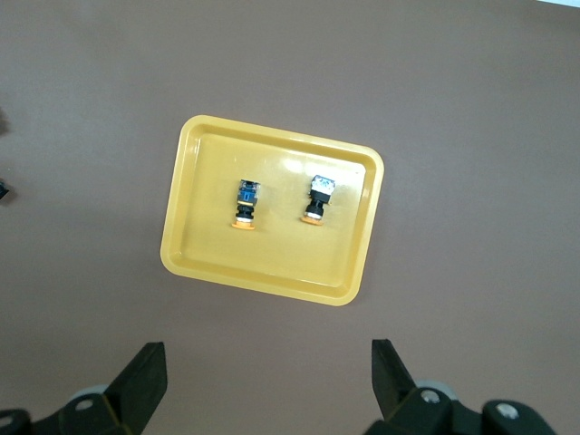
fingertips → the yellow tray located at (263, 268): 439 millimeters.
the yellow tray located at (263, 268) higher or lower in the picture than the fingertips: Higher.
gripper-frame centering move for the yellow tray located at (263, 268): Left: 34 millimeters, down: 76 millimeters.
